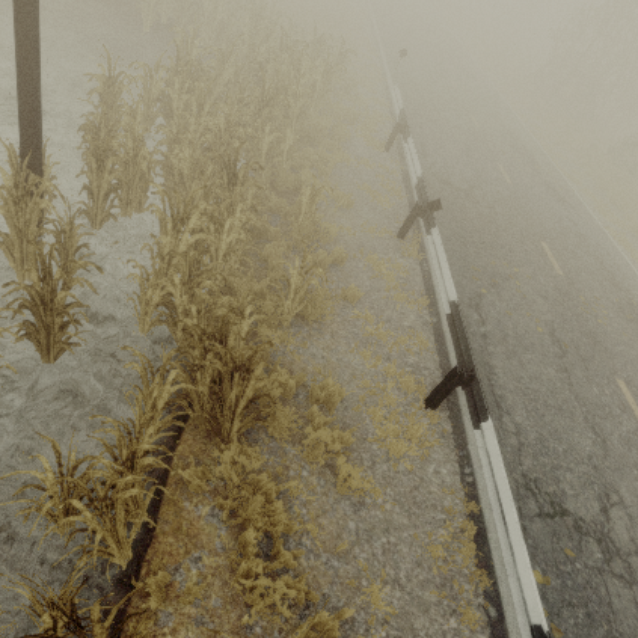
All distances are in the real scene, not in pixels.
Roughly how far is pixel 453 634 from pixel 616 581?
2521 mm

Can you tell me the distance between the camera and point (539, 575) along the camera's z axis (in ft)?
19.0

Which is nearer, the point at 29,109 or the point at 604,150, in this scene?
the point at 29,109

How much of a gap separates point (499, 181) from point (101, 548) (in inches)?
620

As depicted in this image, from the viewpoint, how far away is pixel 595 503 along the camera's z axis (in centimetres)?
706

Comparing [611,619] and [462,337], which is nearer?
[611,619]

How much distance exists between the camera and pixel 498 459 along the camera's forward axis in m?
6.00

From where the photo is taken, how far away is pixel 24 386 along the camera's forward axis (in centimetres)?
533

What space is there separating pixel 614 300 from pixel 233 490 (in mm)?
11527

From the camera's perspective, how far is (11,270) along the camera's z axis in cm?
655

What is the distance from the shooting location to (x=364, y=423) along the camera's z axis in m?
6.72

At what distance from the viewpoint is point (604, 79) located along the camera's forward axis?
2955 centimetres

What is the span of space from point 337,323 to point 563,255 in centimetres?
839

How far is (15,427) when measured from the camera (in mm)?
4938

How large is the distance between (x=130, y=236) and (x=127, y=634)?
6.18 meters

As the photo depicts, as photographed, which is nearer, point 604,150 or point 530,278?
point 530,278

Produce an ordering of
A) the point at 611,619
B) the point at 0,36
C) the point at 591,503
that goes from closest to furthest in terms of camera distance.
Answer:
the point at 611,619 → the point at 591,503 → the point at 0,36

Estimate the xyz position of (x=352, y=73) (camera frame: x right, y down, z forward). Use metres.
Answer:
(1.12, -9.37, 19.75)

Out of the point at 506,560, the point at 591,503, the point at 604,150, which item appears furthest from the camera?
the point at 604,150

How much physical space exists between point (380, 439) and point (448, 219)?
7.68 m

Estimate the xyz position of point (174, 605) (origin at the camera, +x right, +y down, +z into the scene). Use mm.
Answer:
(-1348, 2665, 4145)

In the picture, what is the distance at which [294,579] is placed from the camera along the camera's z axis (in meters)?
4.51

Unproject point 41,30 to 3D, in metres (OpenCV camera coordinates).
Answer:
(-7.46, -7.64, 12.78)
